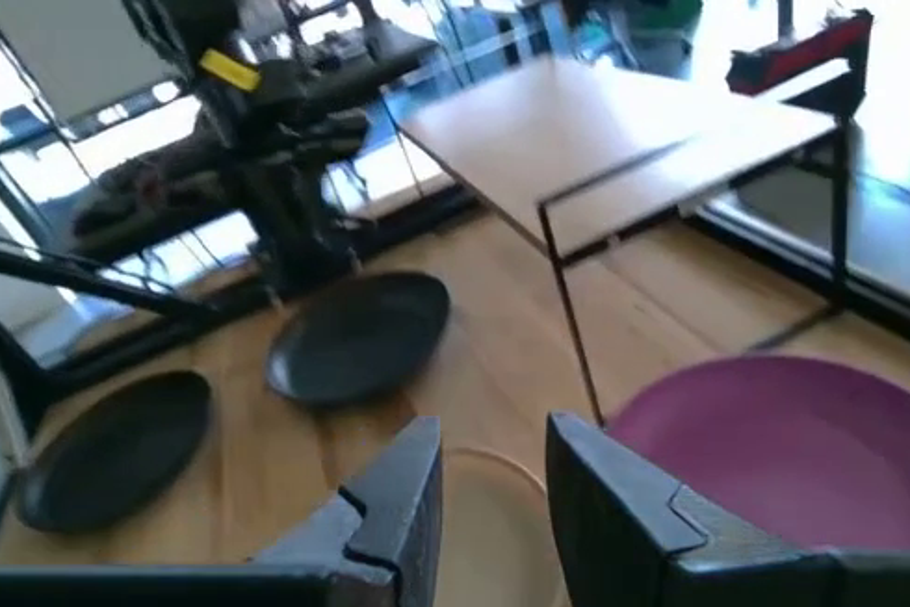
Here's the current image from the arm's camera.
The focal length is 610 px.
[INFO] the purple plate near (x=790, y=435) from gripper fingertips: 13.3 in
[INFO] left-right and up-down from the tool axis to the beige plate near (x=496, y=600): right 1.0 in, down 8.5 in
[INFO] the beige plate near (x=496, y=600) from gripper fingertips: 11.1 in
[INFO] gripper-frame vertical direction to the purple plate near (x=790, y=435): down
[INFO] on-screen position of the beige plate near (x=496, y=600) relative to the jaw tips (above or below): below
